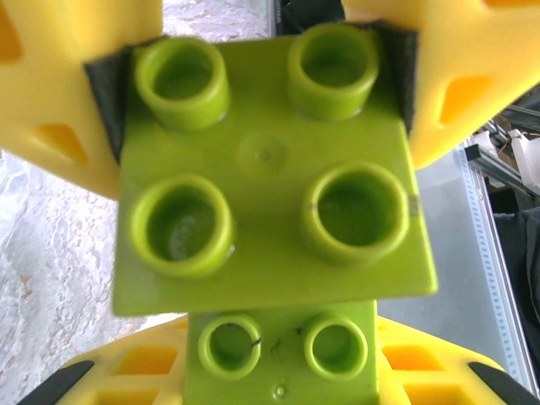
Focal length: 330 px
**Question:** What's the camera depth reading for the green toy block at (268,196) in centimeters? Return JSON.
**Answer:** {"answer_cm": 3.8}

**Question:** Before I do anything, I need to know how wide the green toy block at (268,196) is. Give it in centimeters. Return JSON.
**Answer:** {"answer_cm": 3.3}

